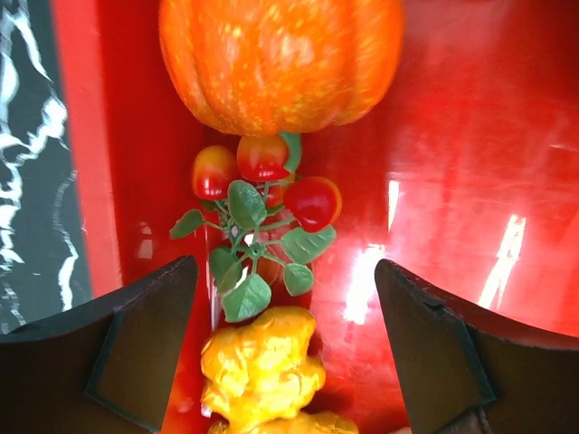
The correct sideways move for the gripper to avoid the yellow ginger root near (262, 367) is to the right.
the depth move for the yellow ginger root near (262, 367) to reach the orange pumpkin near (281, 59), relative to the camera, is closer
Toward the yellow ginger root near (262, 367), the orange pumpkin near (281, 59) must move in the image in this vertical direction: down.
